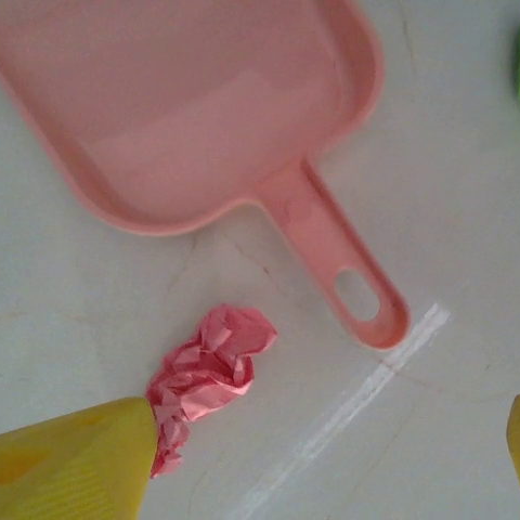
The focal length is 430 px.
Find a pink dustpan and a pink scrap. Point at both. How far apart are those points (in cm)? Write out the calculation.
Pink dustpan: at (178, 111), depth ~ 18.8 cm
Pink scrap: at (209, 371), depth ~ 17.9 cm
Difference in the image plane ~ 11.4 cm
Depth difference = 18.8 - 17.9 = 0.9 cm
Straight-line distance = sqrt(difference in the image plane**2 + depth difference**2) = sqrt(11.4**2 + 0.9**2) = 11.4 cm
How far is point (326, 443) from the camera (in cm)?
20.3
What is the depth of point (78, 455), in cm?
7.1
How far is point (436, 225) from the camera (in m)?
0.215
